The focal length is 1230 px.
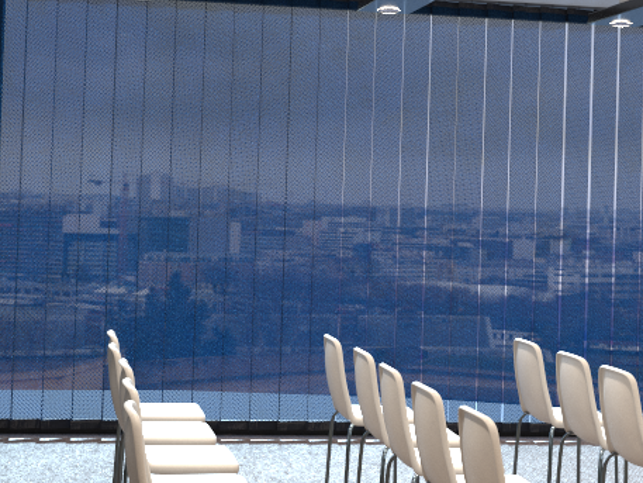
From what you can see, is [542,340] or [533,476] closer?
[533,476]

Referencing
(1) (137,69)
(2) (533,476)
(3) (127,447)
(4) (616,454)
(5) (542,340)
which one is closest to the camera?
(3) (127,447)

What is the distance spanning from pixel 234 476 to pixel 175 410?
68.8 inches

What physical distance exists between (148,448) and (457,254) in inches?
146

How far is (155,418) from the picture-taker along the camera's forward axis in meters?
6.70

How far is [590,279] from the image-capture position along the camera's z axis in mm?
9157

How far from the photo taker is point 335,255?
28.9 feet

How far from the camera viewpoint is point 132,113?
27.7ft

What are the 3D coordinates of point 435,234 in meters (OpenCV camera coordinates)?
(0.81, -0.06, 8.92)

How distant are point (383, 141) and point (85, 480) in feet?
10.6

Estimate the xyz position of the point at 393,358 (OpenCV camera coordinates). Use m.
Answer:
(0.51, 0.83, 8.92)

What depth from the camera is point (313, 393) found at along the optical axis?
877 centimetres

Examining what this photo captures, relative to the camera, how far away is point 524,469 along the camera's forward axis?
317 inches

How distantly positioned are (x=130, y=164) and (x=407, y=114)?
6.59 feet

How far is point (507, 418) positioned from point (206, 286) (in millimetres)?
2388

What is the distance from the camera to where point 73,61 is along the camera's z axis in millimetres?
8363

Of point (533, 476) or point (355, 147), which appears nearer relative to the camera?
point (533, 476)

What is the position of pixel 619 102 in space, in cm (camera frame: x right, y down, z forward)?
(219, -103, 916)

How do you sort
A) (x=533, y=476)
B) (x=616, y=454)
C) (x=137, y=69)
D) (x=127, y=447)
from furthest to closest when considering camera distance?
(x=137, y=69) → (x=533, y=476) → (x=616, y=454) → (x=127, y=447)

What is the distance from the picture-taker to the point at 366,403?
21.0ft

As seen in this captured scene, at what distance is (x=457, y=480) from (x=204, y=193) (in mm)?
3656

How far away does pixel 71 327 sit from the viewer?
845 cm

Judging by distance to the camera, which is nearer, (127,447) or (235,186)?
(127,447)
